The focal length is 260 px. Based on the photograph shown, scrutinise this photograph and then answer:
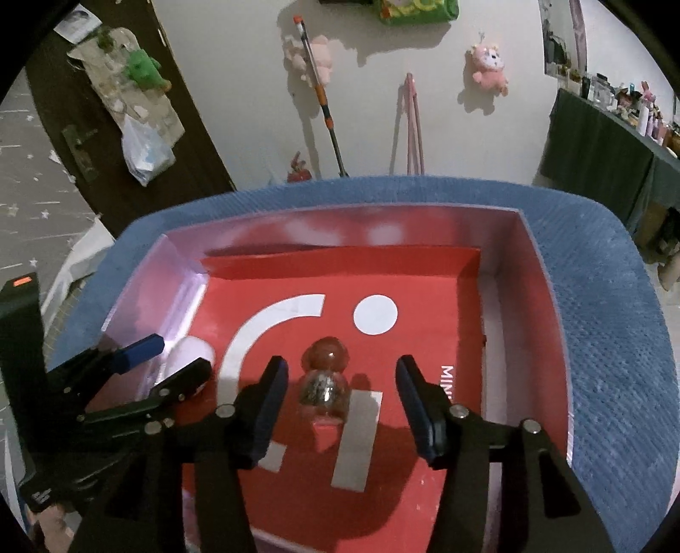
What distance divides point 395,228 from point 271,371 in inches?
4.79

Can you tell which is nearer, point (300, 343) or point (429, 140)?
point (300, 343)

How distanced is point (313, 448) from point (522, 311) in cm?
15.3

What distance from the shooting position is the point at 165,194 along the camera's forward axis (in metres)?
0.883

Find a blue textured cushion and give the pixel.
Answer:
(603, 340)

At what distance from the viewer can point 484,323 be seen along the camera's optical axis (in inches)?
6.33

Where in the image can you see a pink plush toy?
[488,70]

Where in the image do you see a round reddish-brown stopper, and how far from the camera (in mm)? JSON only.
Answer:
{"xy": [328, 354], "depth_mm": 158}

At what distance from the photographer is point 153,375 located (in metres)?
0.204

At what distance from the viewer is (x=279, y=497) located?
12.7 centimetres

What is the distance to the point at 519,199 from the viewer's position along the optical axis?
0.234 m

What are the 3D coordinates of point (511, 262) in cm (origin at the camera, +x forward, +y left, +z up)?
(14.2, -11.0, 2.1)

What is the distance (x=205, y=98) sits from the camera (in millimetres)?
925

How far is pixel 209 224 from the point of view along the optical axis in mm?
205

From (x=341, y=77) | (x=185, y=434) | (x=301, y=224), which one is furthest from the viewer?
(x=341, y=77)

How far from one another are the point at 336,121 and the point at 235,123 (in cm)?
54.3

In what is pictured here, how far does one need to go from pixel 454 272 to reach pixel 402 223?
2.23 inches

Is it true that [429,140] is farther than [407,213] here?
Yes

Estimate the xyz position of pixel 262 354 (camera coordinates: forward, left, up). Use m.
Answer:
(0.194, 0.061, -0.046)

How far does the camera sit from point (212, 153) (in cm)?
116.7

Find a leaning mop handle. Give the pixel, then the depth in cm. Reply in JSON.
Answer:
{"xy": [323, 106], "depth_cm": 87.3}
